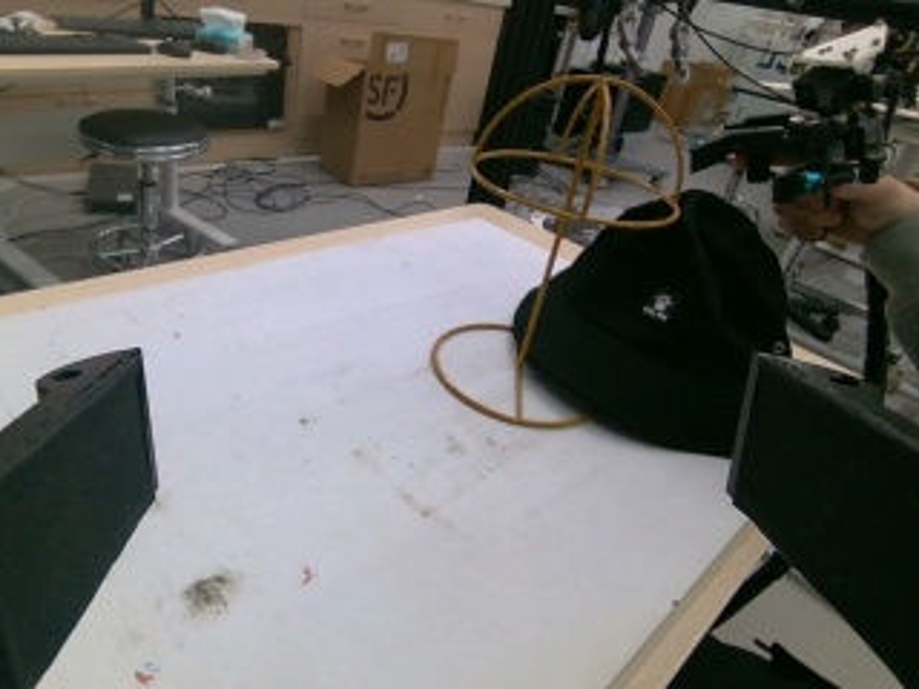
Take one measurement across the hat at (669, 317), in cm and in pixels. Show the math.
Physical size ≈ 22.6 cm
Endpoints: (606, 423), (736, 206)
Size in the image = √((736 - 606)² + (423 - 206)²) = 253 px
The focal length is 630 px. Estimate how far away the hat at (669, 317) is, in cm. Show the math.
Depth = focal length × physical size / size in the image = 630 × 22.6 / 253 = 56.3 cm
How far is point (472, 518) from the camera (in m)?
0.414
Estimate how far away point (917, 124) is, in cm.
170.2
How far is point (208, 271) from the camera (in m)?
0.650
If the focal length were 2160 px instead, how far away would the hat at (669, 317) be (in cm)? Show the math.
Depth = focal length × physical size / size in the image = 2160 × 22.6 / 253 = 192.9 cm
